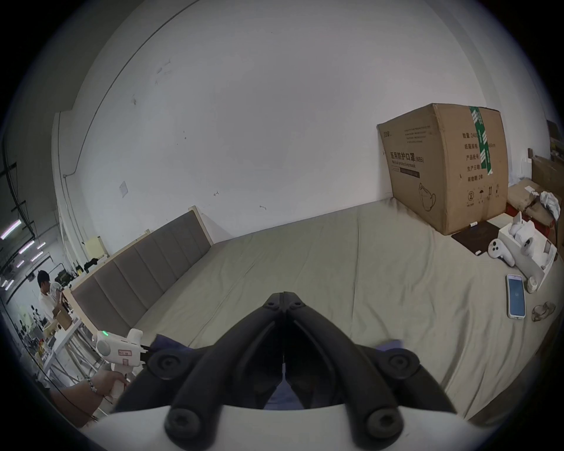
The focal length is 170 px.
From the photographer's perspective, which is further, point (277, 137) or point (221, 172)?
point (221, 172)

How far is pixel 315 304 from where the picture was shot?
0.451 metres

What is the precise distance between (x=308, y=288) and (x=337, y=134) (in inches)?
36.21

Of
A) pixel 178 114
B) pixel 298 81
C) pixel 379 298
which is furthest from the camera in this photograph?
pixel 178 114

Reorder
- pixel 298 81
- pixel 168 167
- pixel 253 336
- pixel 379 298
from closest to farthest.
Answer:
pixel 253 336
pixel 379 298
pixel 298 81
pixel 168 167

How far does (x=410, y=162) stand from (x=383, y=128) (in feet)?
1.079

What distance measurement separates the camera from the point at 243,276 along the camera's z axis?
0.742 metres

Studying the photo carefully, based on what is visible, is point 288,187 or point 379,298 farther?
point 288,187

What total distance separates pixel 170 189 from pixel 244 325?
165.0 cm

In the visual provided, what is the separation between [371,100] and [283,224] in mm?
1078

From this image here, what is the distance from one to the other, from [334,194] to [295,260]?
593 mm

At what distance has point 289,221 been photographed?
1.222m

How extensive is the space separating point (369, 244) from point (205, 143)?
49.98 inches

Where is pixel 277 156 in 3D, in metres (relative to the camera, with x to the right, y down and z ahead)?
(-0.032, -0.466, 1.054)

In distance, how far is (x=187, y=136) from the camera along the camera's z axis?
1.087 m

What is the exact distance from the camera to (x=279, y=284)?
59.9 centimetres

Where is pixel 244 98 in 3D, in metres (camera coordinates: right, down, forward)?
(-0.258, -0.875, 0.916)

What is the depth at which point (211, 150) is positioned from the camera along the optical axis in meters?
1.106

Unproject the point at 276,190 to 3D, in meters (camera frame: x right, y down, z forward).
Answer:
(-0.040, -0.249, 1.150)

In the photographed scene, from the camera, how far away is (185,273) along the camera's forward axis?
3.311 feet

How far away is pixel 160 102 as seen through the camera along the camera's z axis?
0.972 m

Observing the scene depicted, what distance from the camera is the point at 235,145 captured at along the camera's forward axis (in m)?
1.067

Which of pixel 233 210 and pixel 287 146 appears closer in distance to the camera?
pixel 287 146
